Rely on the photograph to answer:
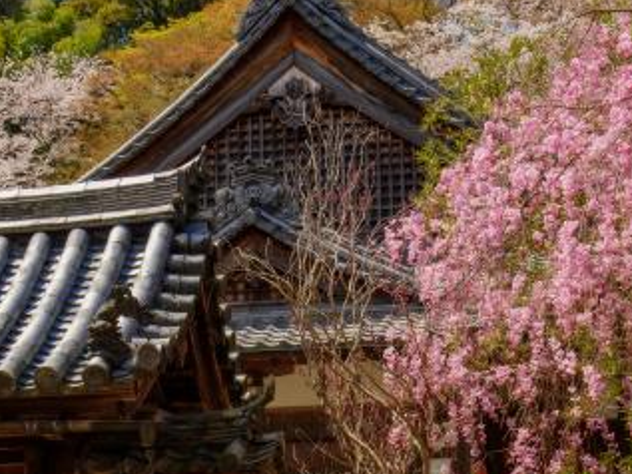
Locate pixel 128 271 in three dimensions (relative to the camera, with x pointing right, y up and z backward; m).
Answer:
(-1.39, -0.26, -10.38)

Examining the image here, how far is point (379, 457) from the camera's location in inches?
582

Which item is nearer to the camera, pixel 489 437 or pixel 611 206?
pixel 611 206

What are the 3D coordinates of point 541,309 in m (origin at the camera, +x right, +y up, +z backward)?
(2.03, -0.66, -12.65)

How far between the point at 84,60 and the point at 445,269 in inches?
1271

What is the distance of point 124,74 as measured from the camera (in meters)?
40.8

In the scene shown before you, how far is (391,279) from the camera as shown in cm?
1658

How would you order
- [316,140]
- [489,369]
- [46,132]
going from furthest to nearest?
[46,132] → [316,140] → [489,369]

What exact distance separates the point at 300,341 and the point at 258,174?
2.93 m

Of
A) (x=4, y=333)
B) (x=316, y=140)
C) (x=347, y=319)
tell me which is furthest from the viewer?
(x=316, y=140)

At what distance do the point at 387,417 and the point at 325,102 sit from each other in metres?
5.90

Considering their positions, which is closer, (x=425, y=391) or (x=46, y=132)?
(x=425, y=391)

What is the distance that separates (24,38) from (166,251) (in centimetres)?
4309

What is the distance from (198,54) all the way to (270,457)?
29675 mm

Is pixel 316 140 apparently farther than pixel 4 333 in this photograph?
Yes

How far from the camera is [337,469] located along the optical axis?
16936 millimetres

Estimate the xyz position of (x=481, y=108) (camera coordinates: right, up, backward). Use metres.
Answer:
(1.84, 1.42, -15.65)

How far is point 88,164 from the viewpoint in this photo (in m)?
39.1

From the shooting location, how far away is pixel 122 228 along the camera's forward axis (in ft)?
35.8

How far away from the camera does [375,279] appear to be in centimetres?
1648

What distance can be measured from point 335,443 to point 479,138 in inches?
169

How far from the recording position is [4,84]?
145 feet

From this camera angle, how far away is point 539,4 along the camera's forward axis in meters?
33.1
